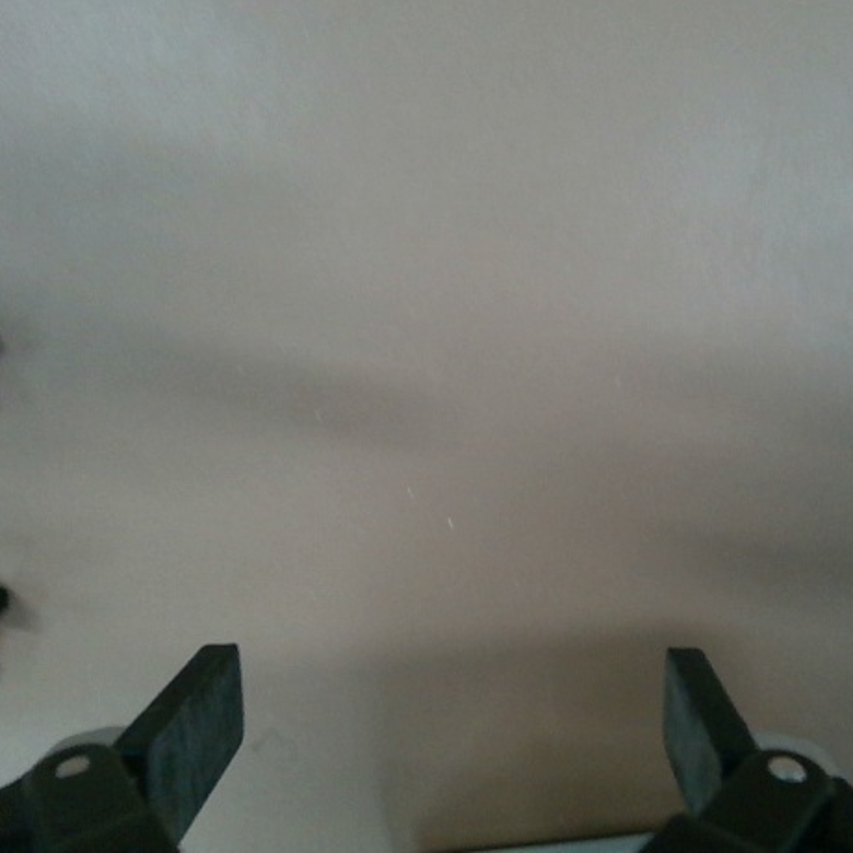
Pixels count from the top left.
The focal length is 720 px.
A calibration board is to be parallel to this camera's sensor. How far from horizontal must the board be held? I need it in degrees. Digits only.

18

